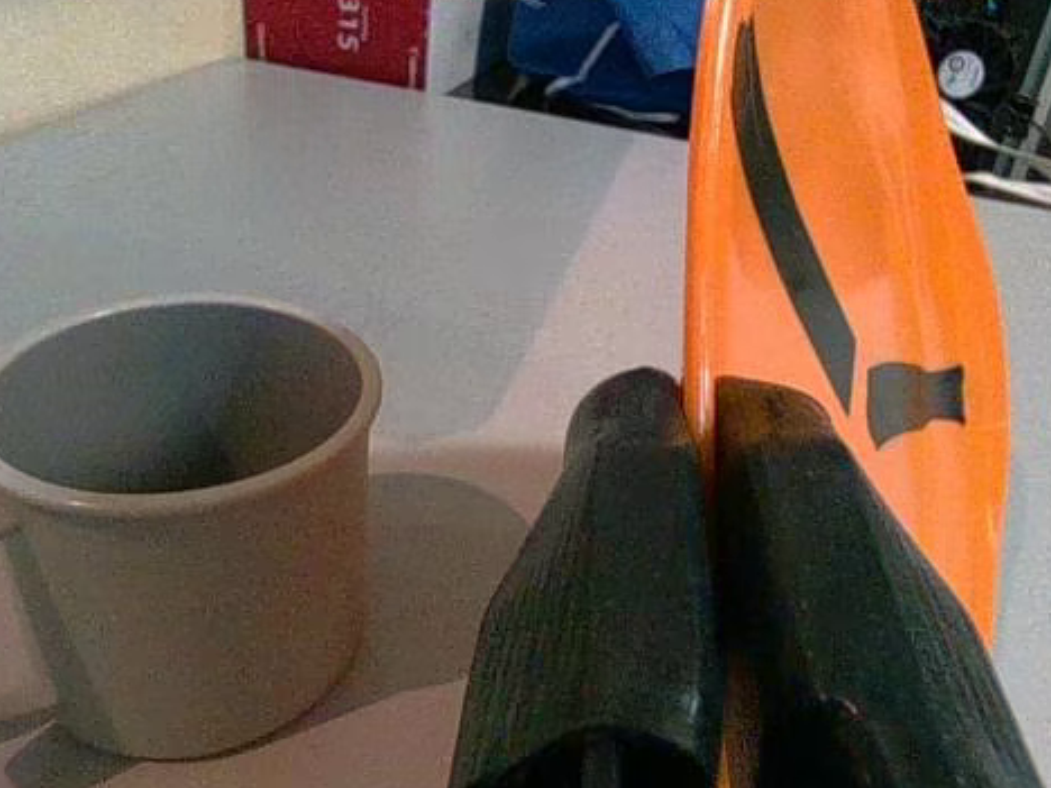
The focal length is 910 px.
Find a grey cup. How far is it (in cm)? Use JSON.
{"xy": [178, 506], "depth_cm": 16.8}
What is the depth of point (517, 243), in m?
0.49
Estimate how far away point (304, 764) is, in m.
0.21
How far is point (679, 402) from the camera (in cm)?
8.9
